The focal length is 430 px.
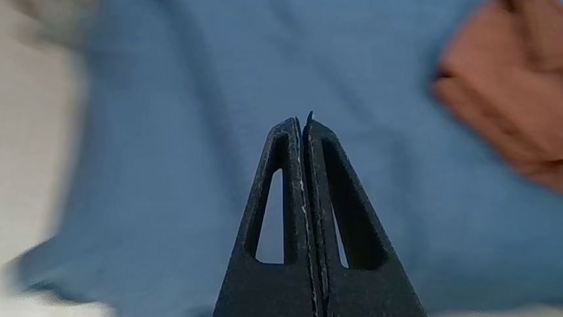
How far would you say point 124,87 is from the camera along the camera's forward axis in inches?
14.19

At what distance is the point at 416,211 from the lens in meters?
0.446

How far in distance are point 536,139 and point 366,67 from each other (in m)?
0.196

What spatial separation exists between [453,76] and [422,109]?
48 mm

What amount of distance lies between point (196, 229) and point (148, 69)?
14.5cm

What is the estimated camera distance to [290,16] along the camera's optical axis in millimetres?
435

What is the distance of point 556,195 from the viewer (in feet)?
1.683

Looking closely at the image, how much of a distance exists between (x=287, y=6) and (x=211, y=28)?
8.7 centimetres

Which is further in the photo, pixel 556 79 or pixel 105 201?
pixel 556 79

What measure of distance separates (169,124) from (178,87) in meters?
0.035

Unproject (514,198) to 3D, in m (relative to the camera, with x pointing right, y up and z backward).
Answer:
(0.263, -0.045, -0.496)

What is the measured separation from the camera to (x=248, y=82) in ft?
1.314

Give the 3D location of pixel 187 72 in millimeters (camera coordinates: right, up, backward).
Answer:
(-85, 77, -381)

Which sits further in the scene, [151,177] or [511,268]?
[511,268]

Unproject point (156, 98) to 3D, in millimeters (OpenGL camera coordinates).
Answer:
(-109, 52, -367)

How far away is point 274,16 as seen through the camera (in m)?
0.428

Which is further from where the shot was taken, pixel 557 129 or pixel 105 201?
pixel 557 129

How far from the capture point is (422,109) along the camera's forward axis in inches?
18.25

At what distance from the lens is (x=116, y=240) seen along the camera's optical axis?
1.118ft

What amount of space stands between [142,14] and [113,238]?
0.649ft

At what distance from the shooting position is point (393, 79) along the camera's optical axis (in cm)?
45.9
